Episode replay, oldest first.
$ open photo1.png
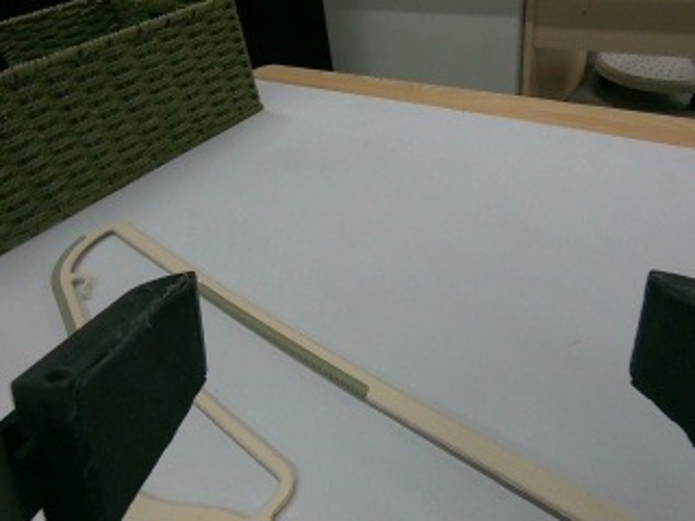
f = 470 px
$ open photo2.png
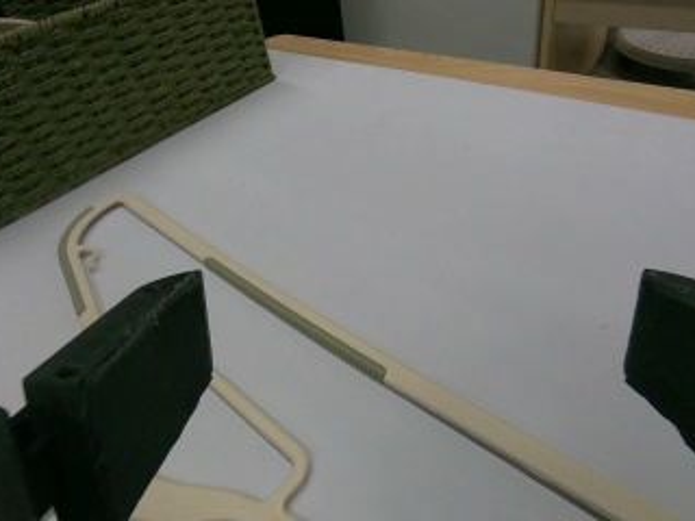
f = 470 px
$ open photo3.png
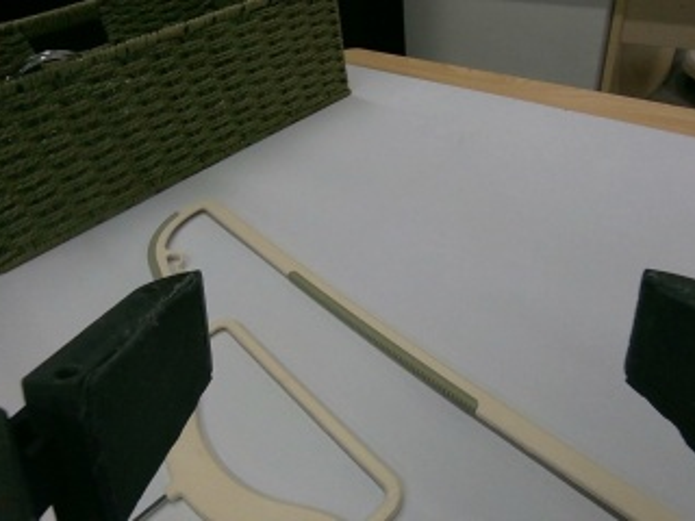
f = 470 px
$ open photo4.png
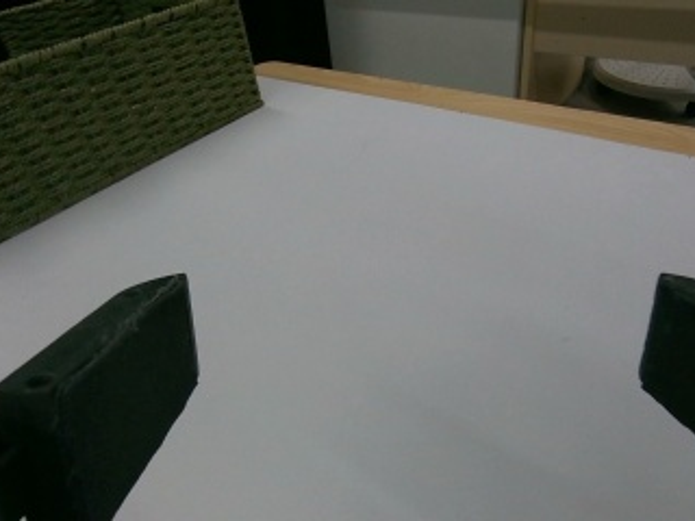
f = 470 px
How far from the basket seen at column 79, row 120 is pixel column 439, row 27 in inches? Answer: 53
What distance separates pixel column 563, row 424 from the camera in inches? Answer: 8
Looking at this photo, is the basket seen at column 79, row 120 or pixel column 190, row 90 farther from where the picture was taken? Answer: pixel column 190, row 90
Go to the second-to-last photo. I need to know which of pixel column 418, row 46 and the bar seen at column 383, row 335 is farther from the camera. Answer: pixel column 418, row 46
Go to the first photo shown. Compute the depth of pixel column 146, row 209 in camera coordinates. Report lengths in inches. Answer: 16
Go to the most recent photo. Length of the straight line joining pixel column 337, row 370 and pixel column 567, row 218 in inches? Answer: 7
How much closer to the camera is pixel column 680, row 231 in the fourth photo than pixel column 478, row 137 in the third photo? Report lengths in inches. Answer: 5
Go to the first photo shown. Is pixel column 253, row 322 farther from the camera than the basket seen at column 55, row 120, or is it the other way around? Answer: basket seen at column 55, row 120
